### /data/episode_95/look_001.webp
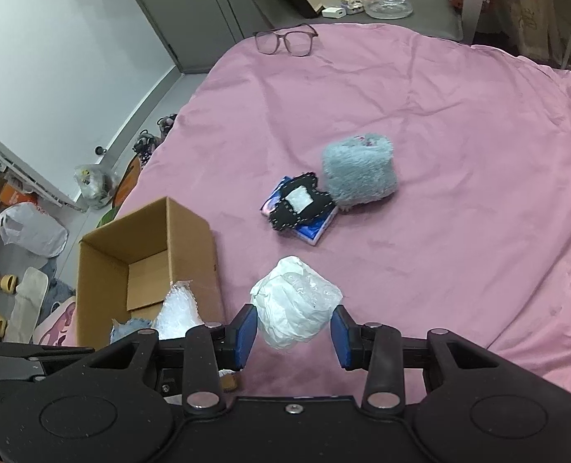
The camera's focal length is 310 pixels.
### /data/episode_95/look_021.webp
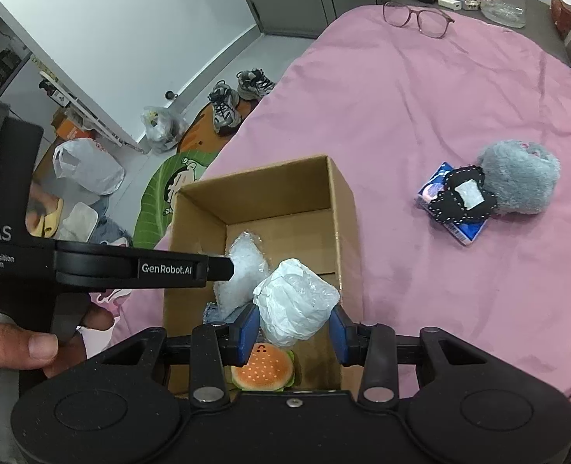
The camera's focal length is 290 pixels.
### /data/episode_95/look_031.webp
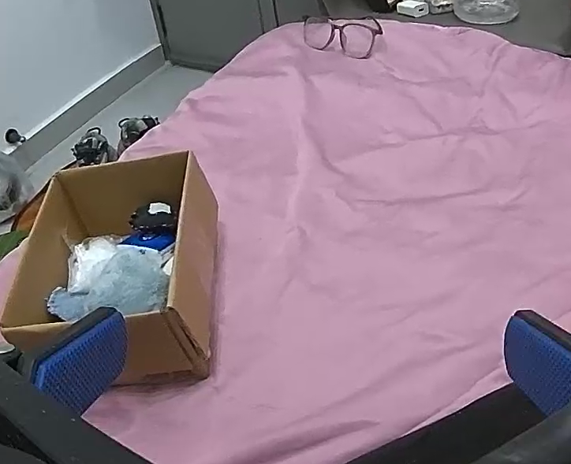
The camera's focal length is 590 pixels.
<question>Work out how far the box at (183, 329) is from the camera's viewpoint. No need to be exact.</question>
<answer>443 mm</answer>
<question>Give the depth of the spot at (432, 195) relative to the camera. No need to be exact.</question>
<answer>592 mm</answer>
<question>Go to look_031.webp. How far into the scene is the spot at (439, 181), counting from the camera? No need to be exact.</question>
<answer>608 mm</answer>
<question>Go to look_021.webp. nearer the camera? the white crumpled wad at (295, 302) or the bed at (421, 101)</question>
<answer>the white crumpled wad</answer>
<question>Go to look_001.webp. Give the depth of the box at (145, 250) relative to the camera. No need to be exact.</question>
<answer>387 mm</answer>
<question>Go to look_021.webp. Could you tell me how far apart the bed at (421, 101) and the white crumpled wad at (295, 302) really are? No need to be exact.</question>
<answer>333 mm</answer>
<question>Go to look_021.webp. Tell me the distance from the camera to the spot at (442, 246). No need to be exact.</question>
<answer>260 mm</answer>
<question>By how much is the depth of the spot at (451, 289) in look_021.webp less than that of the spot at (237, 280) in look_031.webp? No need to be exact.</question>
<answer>319 mm</answer>
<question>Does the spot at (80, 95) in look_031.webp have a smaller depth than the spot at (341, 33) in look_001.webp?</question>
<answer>no</answer>
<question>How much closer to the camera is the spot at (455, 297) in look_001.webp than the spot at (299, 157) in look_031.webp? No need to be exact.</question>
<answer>420 mm</answer>
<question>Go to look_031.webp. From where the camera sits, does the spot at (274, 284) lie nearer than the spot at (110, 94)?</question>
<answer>yes</answer>
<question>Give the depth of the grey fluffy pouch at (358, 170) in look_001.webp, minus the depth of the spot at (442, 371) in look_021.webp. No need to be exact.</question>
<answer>228 mm</answer>
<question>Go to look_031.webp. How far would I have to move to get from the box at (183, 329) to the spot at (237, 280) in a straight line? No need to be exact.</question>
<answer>125 mm</answer>
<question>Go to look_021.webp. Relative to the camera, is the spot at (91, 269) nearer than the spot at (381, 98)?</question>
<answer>yes</answer>
